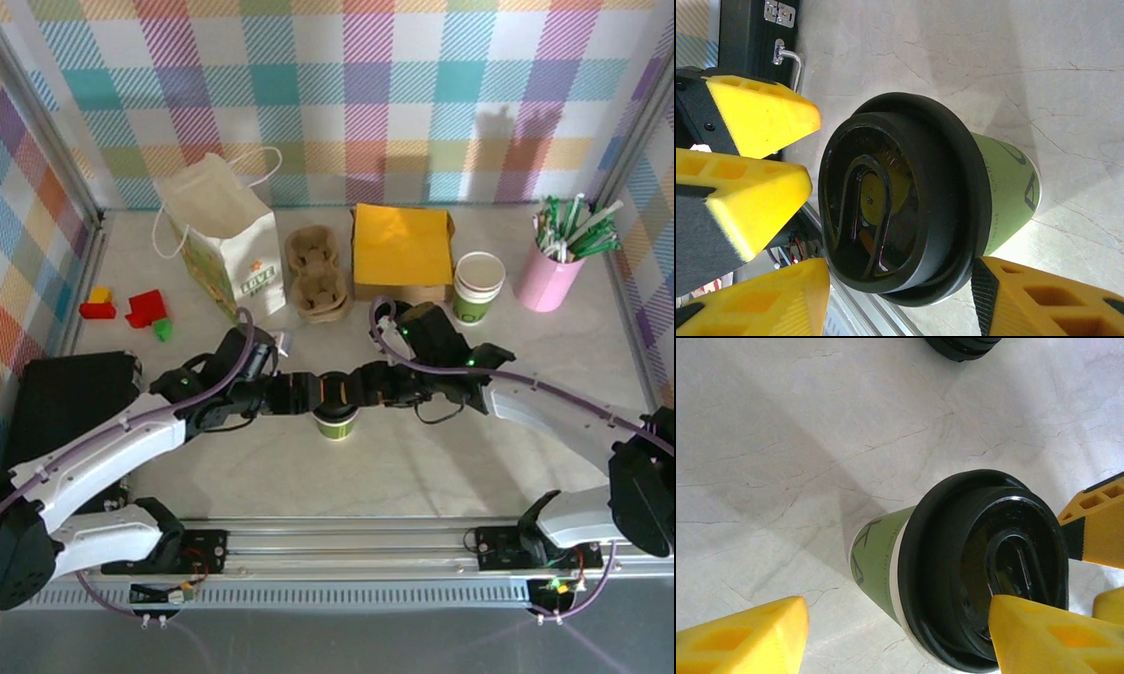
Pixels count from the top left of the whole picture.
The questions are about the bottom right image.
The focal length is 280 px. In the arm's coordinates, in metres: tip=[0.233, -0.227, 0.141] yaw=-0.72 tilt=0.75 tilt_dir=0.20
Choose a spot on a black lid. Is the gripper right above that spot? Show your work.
Black lid: at (984, 577)
Spot straight below the gripper: (814, 574)
Offset right in the image ≈ 0.040 m
Offset up in the image ≈ 0.008 m
Image right, in the arm's axes = (cos(yaw), sin(yaw)) = (cos(-0.72), sin(-0.72)) = (0.752, -0.659)
Image up, in the arm's axes = (-sin(yaw), cos(yaw)) = (0.659, 0.752)
Move = offset right × image right + offset up × image up = 0.040 × (0.752, -0.659) + 0.008 × (0.659, 0.752) = (0.035, -0.020) m
Goal = tip + move = (0.233, -0.227) + (0.035, -0.020) = (0.268, -0.247) m
Distance to move = √(0.035² + (-0.020)²) = 0.040 m
Lined up (within 0.02 m)? 0.040 ≥ 0.02, so no
